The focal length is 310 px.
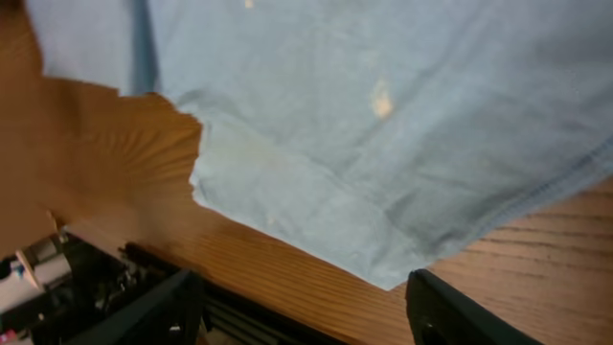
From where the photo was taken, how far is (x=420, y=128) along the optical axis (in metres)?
0.173

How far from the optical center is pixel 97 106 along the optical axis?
0.420 metres

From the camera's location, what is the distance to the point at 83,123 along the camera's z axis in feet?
1.543

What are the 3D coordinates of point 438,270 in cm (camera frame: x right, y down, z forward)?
(8.8, 6.5, 20.1)

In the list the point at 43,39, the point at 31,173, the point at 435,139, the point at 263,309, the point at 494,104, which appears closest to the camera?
the point at 494,104

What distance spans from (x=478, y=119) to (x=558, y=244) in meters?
0.075

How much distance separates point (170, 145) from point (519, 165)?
31.6 cm

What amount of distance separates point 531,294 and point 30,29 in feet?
2.207

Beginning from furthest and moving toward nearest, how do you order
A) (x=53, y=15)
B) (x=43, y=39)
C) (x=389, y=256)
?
(x=43, y=39)
(x=53, y=15)
(x=389, y=256)

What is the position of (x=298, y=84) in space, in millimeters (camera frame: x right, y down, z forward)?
(-4, -59, 211)

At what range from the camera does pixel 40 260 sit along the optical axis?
2367mm

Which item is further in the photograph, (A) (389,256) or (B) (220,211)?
(B) (220,211)

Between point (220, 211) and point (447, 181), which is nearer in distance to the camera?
point (447, 181)

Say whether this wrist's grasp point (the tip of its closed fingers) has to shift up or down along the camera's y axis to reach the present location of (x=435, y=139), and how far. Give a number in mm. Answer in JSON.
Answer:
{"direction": "up", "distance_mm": 52}

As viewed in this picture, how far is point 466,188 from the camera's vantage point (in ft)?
0.555

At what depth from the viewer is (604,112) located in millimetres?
126

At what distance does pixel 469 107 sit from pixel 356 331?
0.209 m

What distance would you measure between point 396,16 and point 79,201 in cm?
72.1

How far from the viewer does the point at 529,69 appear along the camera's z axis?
0.445 feet

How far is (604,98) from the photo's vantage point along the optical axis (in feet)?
0.408

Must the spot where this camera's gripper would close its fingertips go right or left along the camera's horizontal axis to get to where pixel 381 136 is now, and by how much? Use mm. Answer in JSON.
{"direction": "right", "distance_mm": 47}

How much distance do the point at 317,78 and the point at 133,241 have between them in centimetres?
48.3

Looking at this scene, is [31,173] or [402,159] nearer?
[402,159]

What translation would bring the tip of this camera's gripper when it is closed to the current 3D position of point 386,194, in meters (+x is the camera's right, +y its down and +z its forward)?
(0.054, -0.020, 0.106)

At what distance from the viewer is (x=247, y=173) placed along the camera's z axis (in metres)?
0.273

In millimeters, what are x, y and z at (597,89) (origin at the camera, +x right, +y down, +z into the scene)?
(119, -33, 125)

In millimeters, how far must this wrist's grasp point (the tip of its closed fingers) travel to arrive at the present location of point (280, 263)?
214
